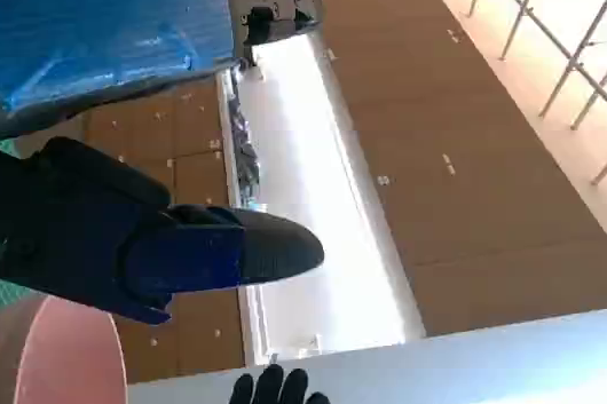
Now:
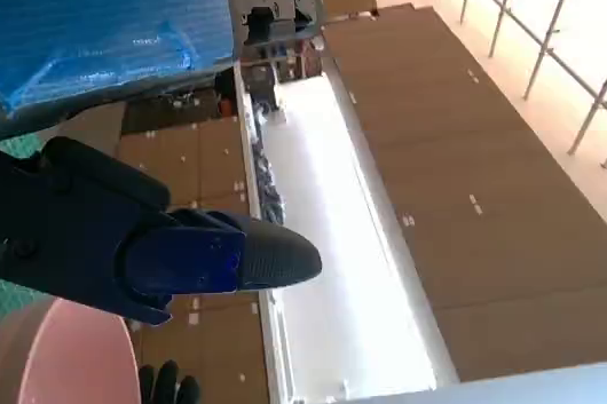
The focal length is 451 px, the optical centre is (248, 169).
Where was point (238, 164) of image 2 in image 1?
[214, 121]
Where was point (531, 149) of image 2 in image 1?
[506, 110]
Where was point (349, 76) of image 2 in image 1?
[328, 31]
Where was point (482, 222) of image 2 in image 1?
[455, 182]
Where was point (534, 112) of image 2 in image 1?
[509, 73]
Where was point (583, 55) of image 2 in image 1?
[561, 16]
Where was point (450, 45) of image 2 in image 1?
[431, 2]
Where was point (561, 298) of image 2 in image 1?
[525, 254]
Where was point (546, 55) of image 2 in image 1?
[525, 15]
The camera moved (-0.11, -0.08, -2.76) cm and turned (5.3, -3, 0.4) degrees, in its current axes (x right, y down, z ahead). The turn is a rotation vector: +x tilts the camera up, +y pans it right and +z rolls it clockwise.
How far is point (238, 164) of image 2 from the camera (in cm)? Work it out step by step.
Same point in image 1: (214, 121)
Lens distortion: small
With the camera's turn undone = (214, 121) rotated by (-5.3, 3, -0.4) degrees = (238, 163)
Disparity in y = 163 - 164 = -1 px, too small to triangulate
Depth by eye ≈ 260.0 cm
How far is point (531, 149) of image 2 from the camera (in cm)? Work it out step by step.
Same point in image 1: (506, 110)
Lens distortion: small
With the camera's turn undone = (506, 110) rotated by (-5.3, 3, -0.4) degrees = (536, 149)
Disparity in x = 536 - 531 = 5 px, too small to triangulate
Depth by eye ≈ 225.8 cm
